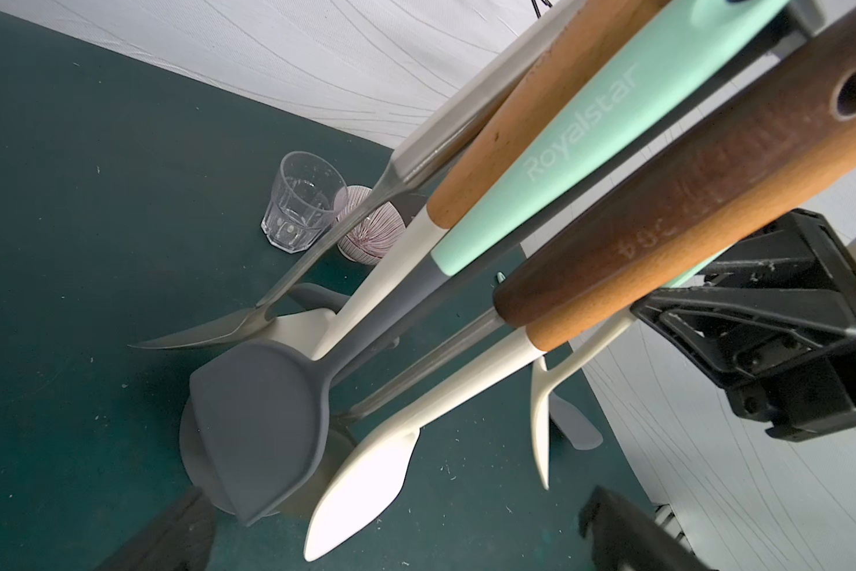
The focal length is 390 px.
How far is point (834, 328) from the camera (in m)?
0.160
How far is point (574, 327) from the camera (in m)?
0.129
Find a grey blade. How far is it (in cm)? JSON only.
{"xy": [572, 422], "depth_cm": 61.5}
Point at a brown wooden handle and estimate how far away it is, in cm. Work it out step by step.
Pixel: (773, 126)
Edges: (704, 120), (775, 217)
Apparent size = sqrt((775 - 704)**2 + (217 - 120)**2) = 120 px
Real size ~ 2.6 cm
Depth = focal length * real size / apparent size = 390 * 2.6 / 120 = 8.4 cm
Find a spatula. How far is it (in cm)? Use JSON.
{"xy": [258, 391], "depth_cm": 23.0}
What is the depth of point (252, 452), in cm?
22.9
